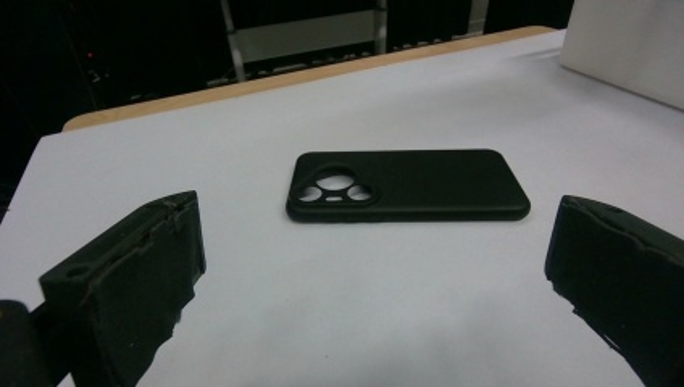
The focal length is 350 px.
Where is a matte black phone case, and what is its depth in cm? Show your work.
Location: (417, 186)
Endpoints: (290, 187), (518, 184)
Size in the image = √((518 - 290)² + (187 - 184)²) = 228 px
True size ≈ 16.0 cm
Distance = focal length × true size / size in the image = 350 × 16.0 / 228 = 24.6 cm
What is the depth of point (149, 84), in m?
1.739
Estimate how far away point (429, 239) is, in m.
0.223
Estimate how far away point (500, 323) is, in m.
0.176
